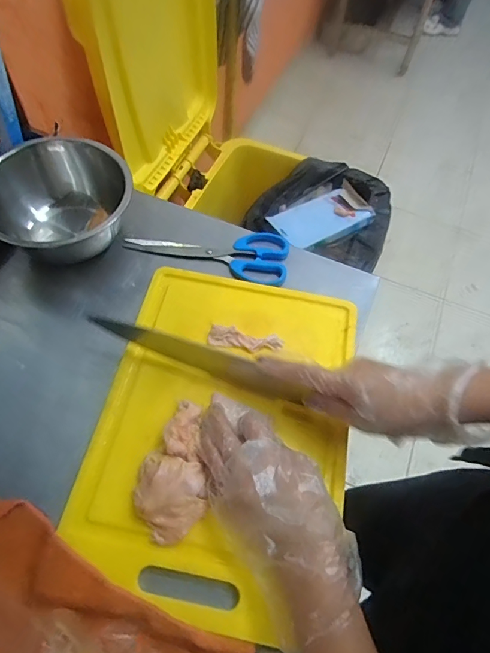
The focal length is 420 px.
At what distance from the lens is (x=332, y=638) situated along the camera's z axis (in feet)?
0.932

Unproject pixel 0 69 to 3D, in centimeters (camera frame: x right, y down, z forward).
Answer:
(-29.3, -30.9, 51.8)

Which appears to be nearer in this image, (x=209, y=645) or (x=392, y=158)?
(x=209, y=645)

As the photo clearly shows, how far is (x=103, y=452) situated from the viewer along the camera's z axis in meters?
0.402

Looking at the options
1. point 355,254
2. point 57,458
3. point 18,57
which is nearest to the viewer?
point 57,458

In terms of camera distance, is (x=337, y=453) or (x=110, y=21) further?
(x=110, y=21)

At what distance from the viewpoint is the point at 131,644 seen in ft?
1.048

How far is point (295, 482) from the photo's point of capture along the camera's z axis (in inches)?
13.39

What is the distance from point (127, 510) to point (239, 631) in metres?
0.135

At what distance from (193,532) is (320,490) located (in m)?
0.119

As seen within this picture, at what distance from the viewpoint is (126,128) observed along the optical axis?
2.595 feet

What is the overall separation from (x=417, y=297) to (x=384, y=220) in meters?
0.720

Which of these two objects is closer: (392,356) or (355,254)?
(355,254)

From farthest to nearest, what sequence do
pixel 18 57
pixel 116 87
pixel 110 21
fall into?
1. pixel 116 87
2. pixel 110 21
3. pixel 18 57

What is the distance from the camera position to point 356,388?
1.174 feet

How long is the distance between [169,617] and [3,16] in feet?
2.283

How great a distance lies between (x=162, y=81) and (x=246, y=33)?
1.244ft

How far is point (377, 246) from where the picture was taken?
35.78 inches

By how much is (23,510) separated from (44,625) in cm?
11.2

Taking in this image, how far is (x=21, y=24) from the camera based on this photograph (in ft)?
1.849

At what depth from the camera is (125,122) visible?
0.782 metres

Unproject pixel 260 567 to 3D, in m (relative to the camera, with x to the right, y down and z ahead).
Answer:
(0.013, 0.193, 0.333)

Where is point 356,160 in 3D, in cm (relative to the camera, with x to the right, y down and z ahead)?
(55.6, -82.7, 213.8)
